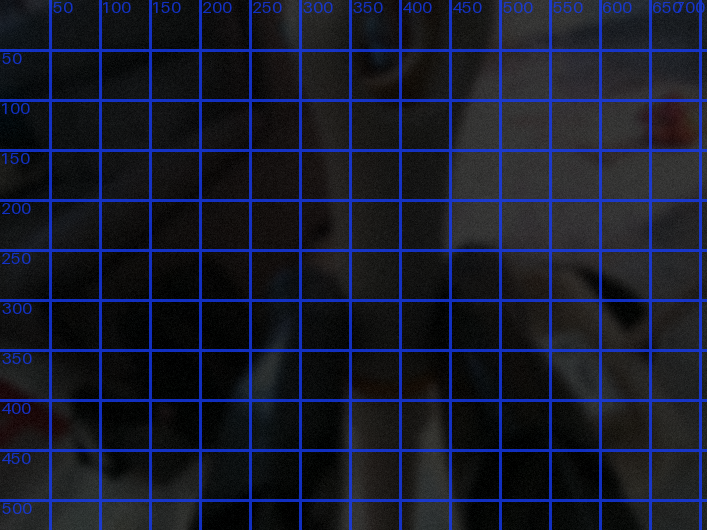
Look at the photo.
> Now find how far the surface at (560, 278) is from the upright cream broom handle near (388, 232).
Measured point to point, the upright cream broom handle near (388, 232) and the surface at (560, 278) are 21.3 inches apart.
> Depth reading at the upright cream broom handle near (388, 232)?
From the viewpoint of this photo, the upright cream broom handle near (388, 232) is 3.0 inches away.
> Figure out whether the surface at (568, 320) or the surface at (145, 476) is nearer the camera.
Of the surface at (145, 476) and the surface at (568, 320), the shallower in depth is the surface at (568, 320).
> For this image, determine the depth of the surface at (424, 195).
Relative to the camera, the surface at (424, 195) sits at a depth of 2.9 inches.
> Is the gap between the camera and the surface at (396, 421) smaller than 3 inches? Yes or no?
no
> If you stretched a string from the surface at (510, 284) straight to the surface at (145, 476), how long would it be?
The distance from the surface at (510, 284) to the surface at (145, 476) is 46.7 inches.
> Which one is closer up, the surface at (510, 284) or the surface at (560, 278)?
The nearer to the camera, of the surface at (510, 284) and the surface at (560, 278), is the surface at (510, 284).
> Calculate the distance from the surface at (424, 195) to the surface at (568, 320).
distance from the surface at (424, 195) to the surface at (568, 320) is roughly 21.5 inches
